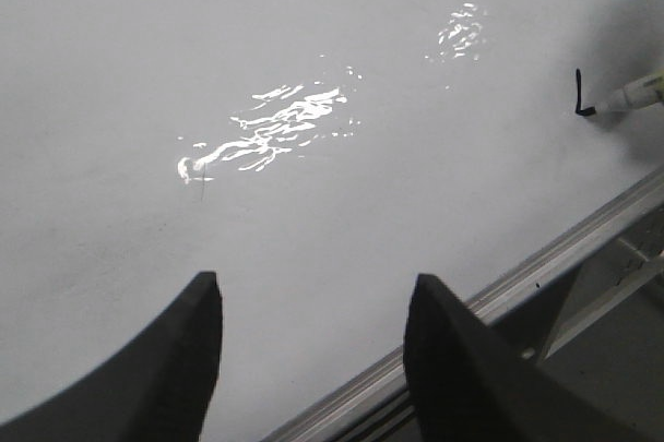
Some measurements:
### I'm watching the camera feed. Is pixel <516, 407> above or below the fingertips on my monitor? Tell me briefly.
In the 2D image, pixel <516, 407> is below the fingertips.

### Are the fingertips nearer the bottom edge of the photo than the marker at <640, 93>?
Yes.

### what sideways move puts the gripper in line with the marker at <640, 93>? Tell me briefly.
Around 0.178 metres to the right.

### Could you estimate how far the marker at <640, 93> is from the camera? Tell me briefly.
I'd say 0.292 metres.

